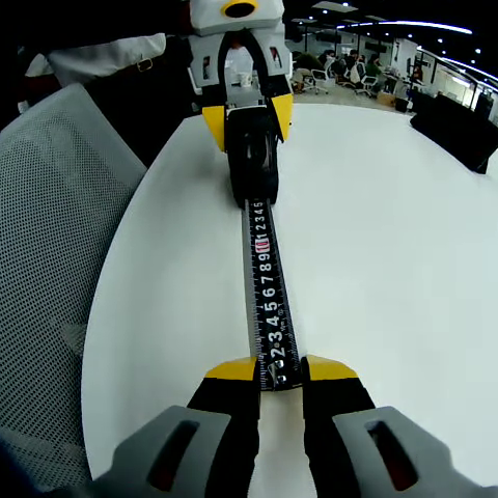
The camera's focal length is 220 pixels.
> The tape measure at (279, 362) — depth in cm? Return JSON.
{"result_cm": 11.0}
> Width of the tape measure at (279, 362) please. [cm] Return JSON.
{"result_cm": 2.4}
